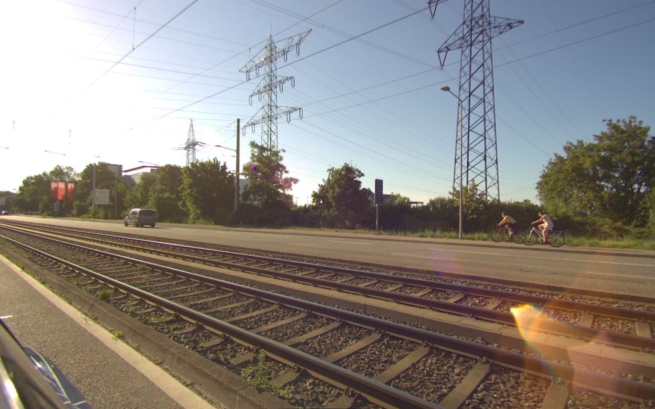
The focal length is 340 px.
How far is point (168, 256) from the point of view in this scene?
12092 mm

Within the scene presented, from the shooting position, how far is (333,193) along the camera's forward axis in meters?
27.7

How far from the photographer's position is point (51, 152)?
2464 cm

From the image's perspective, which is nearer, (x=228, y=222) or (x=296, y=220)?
(x=296, y=220)

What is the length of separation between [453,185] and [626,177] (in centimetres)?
1072

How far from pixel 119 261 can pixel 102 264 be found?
483mm

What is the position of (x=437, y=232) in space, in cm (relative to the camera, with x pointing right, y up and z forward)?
(745, -186, 2200)

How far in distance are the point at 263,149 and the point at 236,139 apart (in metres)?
3.53

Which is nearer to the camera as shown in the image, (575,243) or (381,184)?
(575,243)

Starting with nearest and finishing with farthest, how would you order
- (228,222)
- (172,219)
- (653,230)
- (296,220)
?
(653,230) < (296,220) < (228,222) < (172,219)

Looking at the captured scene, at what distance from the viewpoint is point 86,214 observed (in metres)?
75.9

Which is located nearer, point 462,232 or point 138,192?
point 462,232

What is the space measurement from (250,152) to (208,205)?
950 centimetres

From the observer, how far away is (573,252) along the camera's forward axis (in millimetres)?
14480

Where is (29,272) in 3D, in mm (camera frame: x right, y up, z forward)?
(-6867, -1566, 7981)

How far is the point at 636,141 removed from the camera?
2331 centimetres

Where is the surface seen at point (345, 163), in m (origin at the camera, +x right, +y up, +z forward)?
(2.03, 3.46, 29.95)

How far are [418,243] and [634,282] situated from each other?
11460 mm

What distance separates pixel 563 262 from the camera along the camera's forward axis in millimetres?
10759

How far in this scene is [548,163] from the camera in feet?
93.0

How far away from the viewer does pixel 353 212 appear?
2996 cm

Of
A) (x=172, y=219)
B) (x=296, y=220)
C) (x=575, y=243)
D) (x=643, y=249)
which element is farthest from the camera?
(x=172, y=219)

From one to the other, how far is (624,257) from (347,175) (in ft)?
63.1
